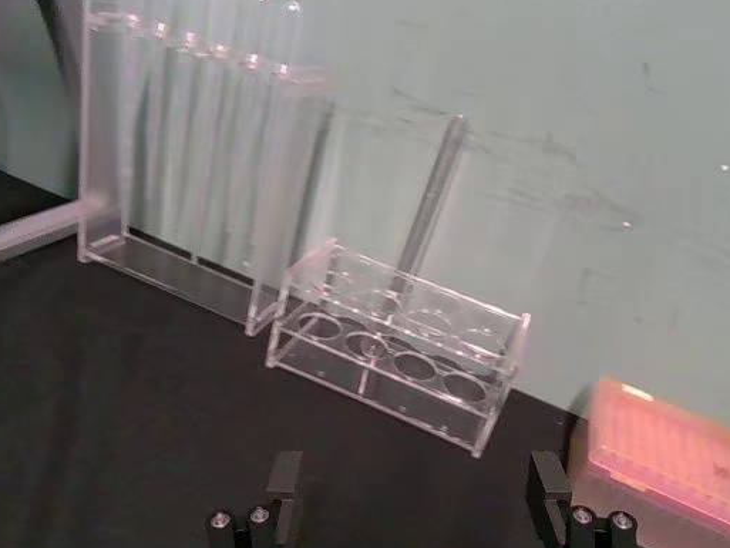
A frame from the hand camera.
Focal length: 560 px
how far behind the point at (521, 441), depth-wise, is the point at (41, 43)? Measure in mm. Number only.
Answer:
99
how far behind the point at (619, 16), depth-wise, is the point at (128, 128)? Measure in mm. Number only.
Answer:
99
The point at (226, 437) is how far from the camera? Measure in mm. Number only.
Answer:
316
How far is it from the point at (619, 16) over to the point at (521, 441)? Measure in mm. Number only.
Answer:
272
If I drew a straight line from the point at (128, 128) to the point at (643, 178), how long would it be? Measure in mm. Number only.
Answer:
356
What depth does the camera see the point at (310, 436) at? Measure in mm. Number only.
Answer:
333
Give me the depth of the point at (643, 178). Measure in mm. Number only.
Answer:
342
